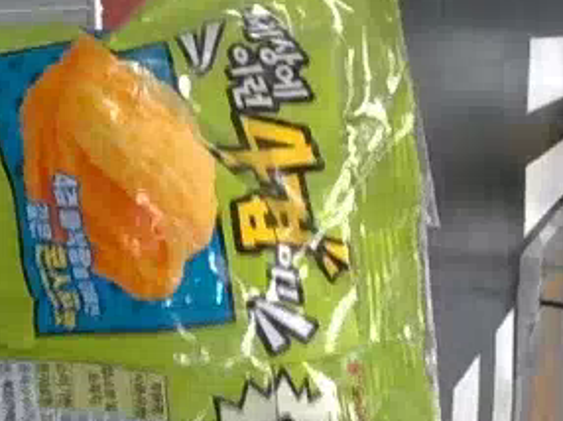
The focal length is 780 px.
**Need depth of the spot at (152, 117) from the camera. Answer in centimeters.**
The camera is 17.7 centimeters from the spot at (152, 117).

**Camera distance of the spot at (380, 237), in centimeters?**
Estimated at 19.7 centimeters.

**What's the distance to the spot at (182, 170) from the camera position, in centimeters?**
About 17.8 centimeters.

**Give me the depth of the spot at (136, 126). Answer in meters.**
About 0.175 meters from the camera.

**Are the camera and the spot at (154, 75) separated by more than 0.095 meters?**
Yes.

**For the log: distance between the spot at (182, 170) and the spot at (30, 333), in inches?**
Best guess: 2.2 inches.

